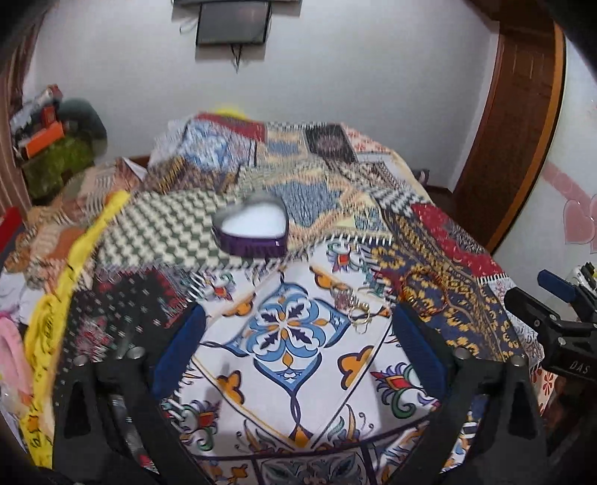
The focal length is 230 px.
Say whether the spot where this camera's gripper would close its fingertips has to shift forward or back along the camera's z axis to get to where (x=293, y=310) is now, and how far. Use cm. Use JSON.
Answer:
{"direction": "forward", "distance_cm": 5.5}

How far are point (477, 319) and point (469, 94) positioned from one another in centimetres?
218.4

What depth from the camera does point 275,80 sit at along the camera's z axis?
3.744ft

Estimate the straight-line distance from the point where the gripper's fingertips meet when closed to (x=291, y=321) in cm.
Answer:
5.4

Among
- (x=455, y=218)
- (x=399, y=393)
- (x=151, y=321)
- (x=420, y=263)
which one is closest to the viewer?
(x=399, y=393)

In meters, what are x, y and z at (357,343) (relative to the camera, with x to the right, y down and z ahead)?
(0.044, 0.079, 0.159)

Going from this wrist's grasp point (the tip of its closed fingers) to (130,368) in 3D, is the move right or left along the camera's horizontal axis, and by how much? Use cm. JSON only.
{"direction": "left", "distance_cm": 5.4}

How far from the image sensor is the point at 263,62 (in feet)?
3.419

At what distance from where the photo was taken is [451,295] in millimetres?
205

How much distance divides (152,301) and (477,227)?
214.2cm

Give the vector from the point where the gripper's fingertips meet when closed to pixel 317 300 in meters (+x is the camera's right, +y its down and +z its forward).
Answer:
(0.017, 0.018, 0.066)

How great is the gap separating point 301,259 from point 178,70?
4.724 ft

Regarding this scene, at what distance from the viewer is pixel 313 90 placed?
4.026 feet

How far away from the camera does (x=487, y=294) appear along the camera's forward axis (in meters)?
0.225

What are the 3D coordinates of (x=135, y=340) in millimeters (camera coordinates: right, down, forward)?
(-158, 97, 164)

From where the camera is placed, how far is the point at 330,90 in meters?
1.238

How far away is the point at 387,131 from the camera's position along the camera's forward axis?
1.501m

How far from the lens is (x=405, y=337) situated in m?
0.094

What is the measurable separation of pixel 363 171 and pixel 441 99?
1503 mm

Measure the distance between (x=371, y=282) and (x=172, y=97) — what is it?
150.0 centimetres

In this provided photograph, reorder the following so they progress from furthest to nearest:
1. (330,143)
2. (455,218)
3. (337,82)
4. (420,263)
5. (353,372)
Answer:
(455,218) → (337,82) → (330,143) → (420,263) → (353,372)

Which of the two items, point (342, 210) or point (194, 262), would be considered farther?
point (342, 210)

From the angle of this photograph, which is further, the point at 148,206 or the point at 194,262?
the point at 148,206

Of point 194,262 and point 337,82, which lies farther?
point 337,82

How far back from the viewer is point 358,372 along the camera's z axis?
0.443ft

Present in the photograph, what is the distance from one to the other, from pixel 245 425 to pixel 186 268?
196 millimetres

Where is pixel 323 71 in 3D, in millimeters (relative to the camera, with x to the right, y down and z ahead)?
(153, -1051, 1141)
